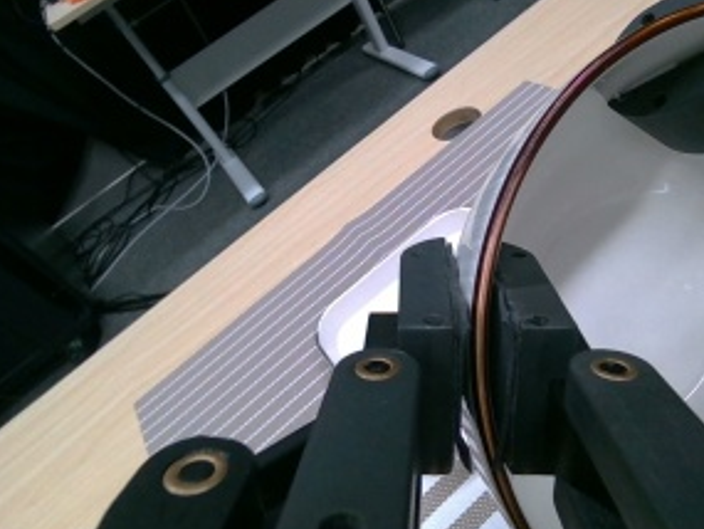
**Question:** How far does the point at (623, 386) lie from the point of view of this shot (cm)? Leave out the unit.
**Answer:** 6.0

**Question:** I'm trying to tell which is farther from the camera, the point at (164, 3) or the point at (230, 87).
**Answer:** point at (230, 87)

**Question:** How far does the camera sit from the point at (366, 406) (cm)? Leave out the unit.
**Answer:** 6.1

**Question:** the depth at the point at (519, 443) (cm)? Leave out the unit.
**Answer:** 7.1

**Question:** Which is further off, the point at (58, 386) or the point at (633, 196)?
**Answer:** point at (58, 386)

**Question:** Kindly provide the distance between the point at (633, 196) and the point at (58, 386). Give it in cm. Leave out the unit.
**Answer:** 53.3

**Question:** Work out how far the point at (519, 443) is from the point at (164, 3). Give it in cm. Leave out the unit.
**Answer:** 203.4

